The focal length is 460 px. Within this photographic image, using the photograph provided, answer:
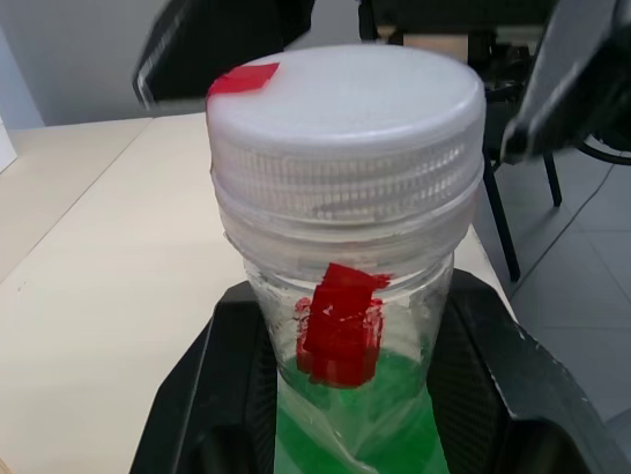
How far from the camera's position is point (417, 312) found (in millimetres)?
65

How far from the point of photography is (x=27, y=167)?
586 millimetres

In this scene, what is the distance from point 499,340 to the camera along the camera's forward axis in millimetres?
64

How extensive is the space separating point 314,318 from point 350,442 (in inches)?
1.32

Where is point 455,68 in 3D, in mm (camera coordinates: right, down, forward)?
(20, -24, 65)

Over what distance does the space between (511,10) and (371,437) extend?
0.291 feet

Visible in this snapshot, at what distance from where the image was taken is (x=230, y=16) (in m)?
0.10

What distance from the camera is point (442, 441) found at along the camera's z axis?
0.08 metres

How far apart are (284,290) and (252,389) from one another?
0.045 ft

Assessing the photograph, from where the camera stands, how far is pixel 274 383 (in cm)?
7.5

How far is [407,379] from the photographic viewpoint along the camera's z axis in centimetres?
7.3

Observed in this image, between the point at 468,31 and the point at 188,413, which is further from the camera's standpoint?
the point at 468,31

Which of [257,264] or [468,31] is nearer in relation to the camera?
[257,264]

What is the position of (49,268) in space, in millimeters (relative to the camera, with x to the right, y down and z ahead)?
(-229, 27, 386)

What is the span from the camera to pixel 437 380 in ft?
0.25

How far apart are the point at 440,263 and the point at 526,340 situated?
0.053 feet

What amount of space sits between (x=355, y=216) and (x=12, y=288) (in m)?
0.41

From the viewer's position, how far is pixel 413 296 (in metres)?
0.06

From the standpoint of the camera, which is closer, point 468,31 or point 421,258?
point 421,258

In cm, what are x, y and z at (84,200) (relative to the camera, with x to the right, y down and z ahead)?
(-24.9, -4.0, 48.8)
